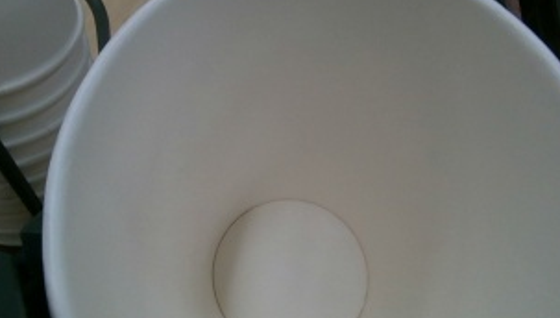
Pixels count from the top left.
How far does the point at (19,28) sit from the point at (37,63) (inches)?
0.6
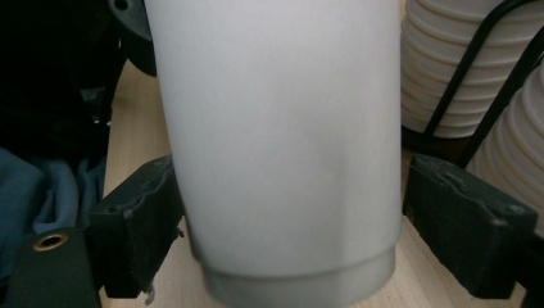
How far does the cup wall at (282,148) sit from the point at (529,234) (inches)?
2.3
